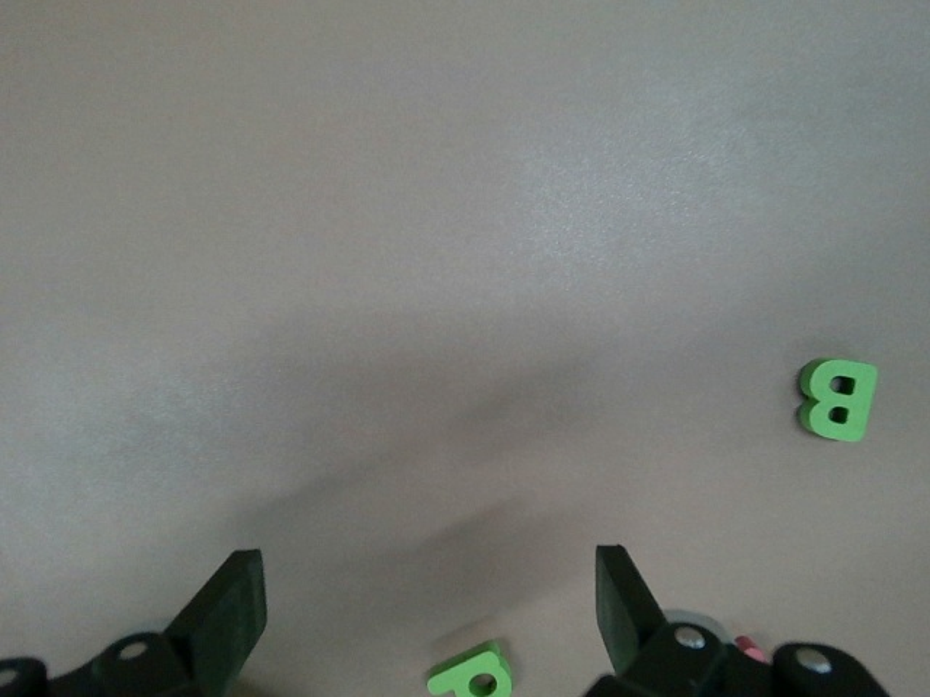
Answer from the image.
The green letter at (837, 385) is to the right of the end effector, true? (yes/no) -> Yes
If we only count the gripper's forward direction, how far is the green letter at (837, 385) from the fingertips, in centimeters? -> 6.2
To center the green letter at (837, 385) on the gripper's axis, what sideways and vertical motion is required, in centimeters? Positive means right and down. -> 15.9, -3.9
